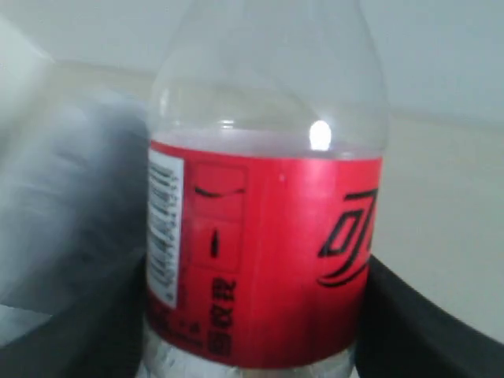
Determine the vertical component, in the gripper camera image, of the red label seen at [260, 259]'s offset from the gripper's pointing line. In inches, please. Use a full sentence. -> To bring the jaws onto the red label seen at [260, 259] vertically in the wrist view, the gripper should travel 1 inch up.
